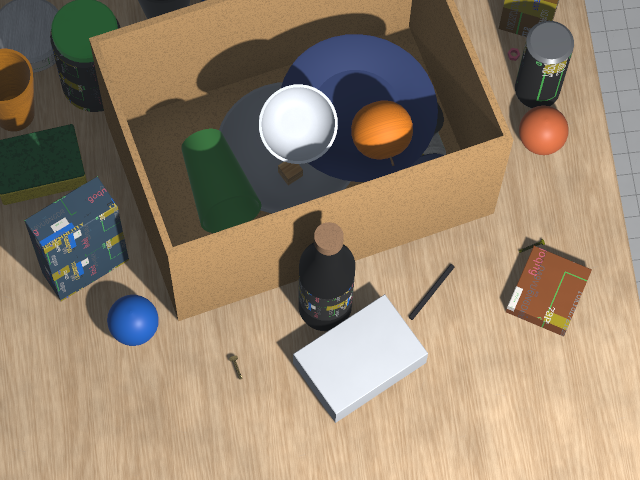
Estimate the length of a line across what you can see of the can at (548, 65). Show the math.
Physical span: about 5.1 cm
Opposite edges: (521, 59), (566, 70)
Apparent span = sqrt((566 - 521)^2 + (70 - 59)^2) = 46 px
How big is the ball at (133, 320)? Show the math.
Physical span: about 5.6 cm
Opposite edges: (107, 320), (158, 320)
Apparent span = 158 - 107 = 51 px
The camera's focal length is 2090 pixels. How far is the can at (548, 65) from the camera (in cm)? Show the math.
Depth = focal length * physical span / apparent span = 2090 * 5.1 / 46 = 231.7 cm
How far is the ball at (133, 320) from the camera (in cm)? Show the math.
Depth = focal length * physical span / apparent span = 2090 * 5.6 / 51 = 229.5 cm
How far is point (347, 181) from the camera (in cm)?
235.6
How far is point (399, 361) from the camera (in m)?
2.289
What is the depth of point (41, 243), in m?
2.184
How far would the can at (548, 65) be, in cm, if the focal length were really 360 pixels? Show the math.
Depth = focal length * physical span / apparent span = 360 * 5.1 / 46 = 39.9 cm
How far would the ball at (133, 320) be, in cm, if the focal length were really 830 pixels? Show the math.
Depth = focal length * physical span / apparent span = 830 * 5.6 / 51 = 91.1 cm
